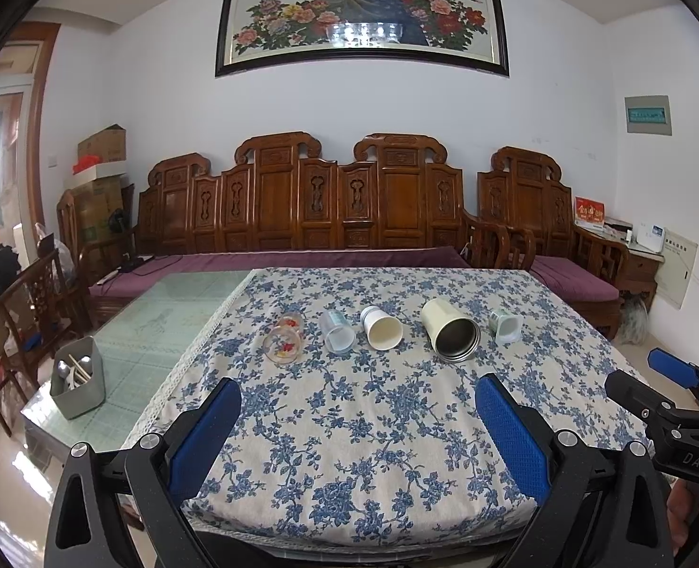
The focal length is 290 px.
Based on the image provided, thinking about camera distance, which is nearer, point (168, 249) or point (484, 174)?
point (484, 174)

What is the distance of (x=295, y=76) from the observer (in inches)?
55.31

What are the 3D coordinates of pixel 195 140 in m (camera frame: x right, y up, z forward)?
(-1.008, 0.945, 1.550)

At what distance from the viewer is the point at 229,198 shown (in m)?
1.609

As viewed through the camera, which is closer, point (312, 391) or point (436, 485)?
point (436, 485)

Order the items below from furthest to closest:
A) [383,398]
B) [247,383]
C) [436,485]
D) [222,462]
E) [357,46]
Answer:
[357,46] > [247,383] > [383,398] > [222,462] > [436,485]

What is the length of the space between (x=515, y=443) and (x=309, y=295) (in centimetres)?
73.6

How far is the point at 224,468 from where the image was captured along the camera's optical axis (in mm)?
301

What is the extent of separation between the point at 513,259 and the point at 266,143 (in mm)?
1448

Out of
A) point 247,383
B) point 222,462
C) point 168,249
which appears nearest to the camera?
point 222,462

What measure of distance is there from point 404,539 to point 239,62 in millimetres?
2151

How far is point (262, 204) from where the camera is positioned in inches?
63.24

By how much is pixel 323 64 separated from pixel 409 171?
0.854 metres

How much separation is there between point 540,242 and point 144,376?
1966mm

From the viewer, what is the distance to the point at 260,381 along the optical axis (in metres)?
0.470

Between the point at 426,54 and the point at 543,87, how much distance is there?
830mm

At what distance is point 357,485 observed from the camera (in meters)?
0.291

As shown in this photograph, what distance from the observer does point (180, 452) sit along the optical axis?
65mm

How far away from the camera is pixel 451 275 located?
90.7cm

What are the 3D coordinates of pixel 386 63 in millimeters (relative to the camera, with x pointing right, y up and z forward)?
(206, 1307, 1355)

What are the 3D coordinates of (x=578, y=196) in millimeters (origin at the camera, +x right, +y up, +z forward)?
(1542, 614, 1466)

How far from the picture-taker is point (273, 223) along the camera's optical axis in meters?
1.618

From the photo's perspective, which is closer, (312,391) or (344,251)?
(312,391)
